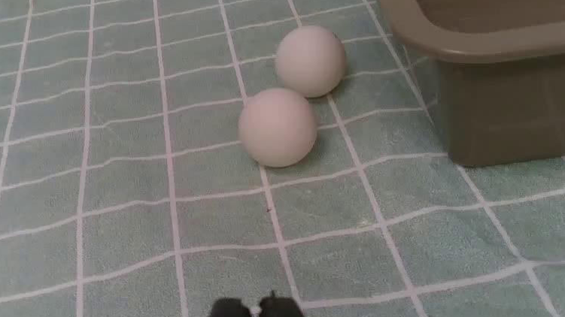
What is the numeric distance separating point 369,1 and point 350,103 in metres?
0.117

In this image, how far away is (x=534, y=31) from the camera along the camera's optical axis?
265mm

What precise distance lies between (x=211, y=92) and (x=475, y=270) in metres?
0.192

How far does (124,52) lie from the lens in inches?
17.86

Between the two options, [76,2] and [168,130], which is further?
[76,2]

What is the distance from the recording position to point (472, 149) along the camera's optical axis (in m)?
0.323

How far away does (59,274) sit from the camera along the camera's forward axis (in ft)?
1.005

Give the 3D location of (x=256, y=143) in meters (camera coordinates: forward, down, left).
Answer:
(0.340, -0.008, 0.013)

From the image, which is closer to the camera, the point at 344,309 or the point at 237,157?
the point at 344,309

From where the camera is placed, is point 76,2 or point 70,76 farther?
point 76,2

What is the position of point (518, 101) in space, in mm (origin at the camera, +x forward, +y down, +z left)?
(295, -24, -99)

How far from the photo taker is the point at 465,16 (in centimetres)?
44.0

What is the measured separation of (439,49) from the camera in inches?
10.31

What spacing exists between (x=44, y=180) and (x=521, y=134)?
240 mm

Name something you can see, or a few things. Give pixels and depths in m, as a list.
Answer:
- bin (544, 42): 0.259 m

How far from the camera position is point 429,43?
264mm

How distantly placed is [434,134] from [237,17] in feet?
0.593

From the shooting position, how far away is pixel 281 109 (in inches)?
13.19
